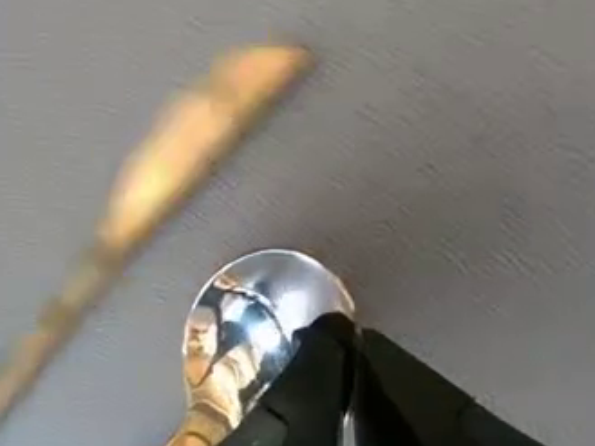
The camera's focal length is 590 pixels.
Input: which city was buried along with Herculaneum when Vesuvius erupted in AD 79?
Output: Pompeii
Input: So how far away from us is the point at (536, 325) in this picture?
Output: Somewhere near 12.5 cm.
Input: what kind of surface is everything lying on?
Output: A plain grey surface with a faint texture.
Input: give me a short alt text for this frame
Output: A black gripper reaches a shiny spoon, with a blurry gold-coloured utensil lying nearby on a grey surface.
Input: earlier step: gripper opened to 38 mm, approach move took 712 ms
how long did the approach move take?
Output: 712 ms
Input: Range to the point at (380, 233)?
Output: The depth is 12.7 cm.
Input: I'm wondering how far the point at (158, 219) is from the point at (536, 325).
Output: Somewhere around 8.7 cm.
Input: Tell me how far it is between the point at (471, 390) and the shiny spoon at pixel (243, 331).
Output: They're about 5.3 cm apart.
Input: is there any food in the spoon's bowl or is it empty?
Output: It's empty, with just reflections on the shiny metal.
